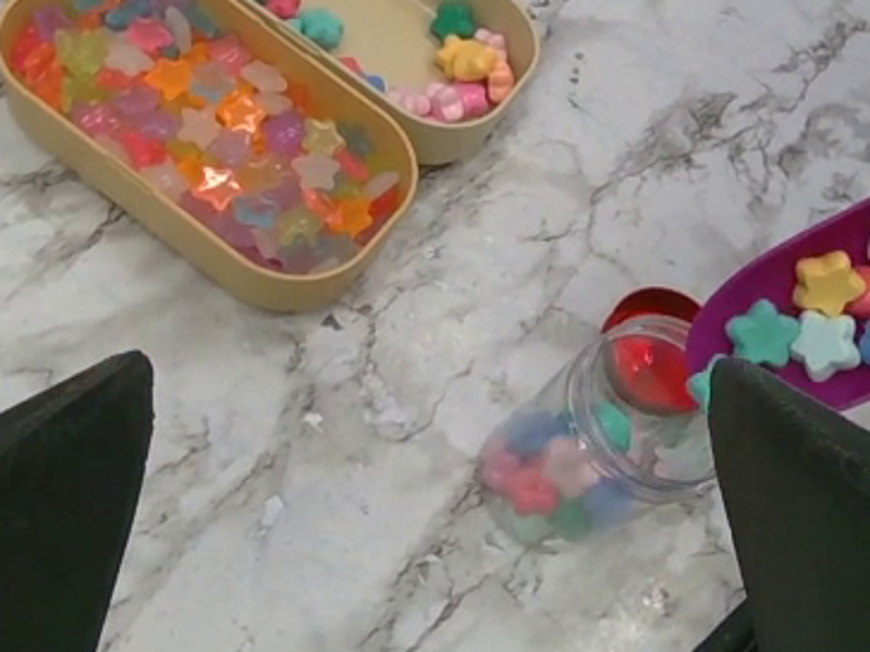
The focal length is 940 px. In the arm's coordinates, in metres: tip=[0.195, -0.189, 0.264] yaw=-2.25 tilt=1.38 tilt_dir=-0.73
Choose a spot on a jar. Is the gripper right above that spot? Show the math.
Jar: at (610, 445)
Where the gripper would land: (269, 610)
Gap right in the picture ≈ 0.101 m
Gap up in the picture ≈ 0.044 m
Picture right, in the arm's axes = (cos(yaw), sin(yaw)) = (cos(-2.25), sin(-2.25)) = (-0.628, -0.778)
Picture up, in the arm's axes = (-sin(yaw), cos(yaw)) = (0.778, -0.628)
Move = gap right × picture right + gap up × picture up = 0.101 × (-0.628, -0.778) + 0.044 × (0.778, -0.628) = (-0.029, -0.106) m
Goal = tip + move = (0.195, -0.189) + (-0.029, -0.106) = (0.166, -0.295) m
Distance to move = √((-0.029)² + (-0.106)²) = 0.110 m
Lined up (within 0.02 m)? 0.110 ≥ 0.02, so no
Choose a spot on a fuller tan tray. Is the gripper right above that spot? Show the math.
Fuller tan tray: at (249, 283)
Where the gripper would land: (269, 610)
Gap right in the picture ≈ -0.024 m
Gap up in the picture ≈ 0.126 m
Picture right, in the arm's axes = (cos(yaw), sin(yaw)) = (cos(-2.25), sin(-2.25)) = (-0.628, -0.778)
Picture up, in the arm's axes = (-sin(yaw), cos(yaw)) = (0.778, -0.628)
Move = gap right × picture right + gap up × picture up = -0.024 × (-0.628, -0.778) + 0.126 × (0.778, -0.628) = (0.113, -0.060) m
Goal = tip + move = (0.195, -0.189) + (0.113, -0.060) = (0.308, -0.249) m
Distance to move = √(0.113² + (-0.060)²) = 0.128 m
Lined up (within 0.02 m)? 0.128 ≥ 0.02, so no
